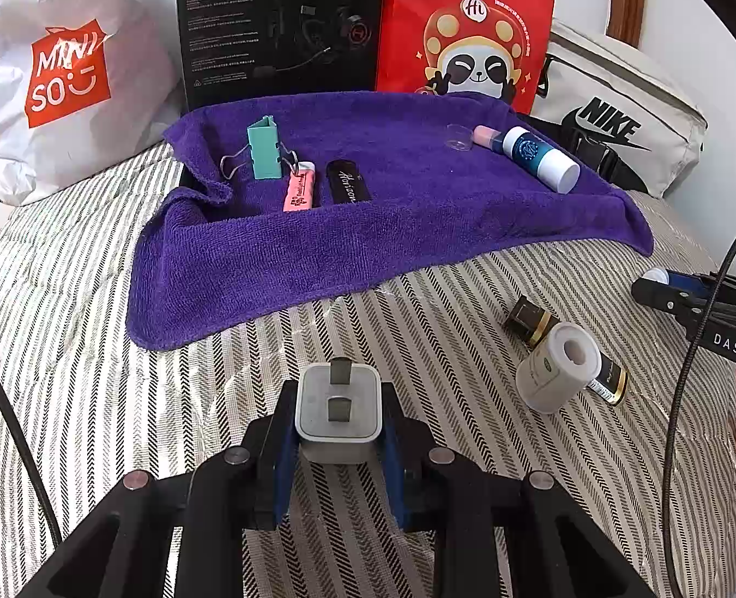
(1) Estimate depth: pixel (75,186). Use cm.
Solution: The depth is 21.9 cm.
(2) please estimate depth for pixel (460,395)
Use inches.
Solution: That's 5.2 in.
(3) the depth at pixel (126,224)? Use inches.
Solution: Looks like 7.3 in.
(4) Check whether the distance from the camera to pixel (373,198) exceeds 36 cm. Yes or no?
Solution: No
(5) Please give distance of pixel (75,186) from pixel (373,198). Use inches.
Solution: Around 11.4 in, point to point.
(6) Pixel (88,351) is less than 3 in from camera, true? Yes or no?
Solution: No
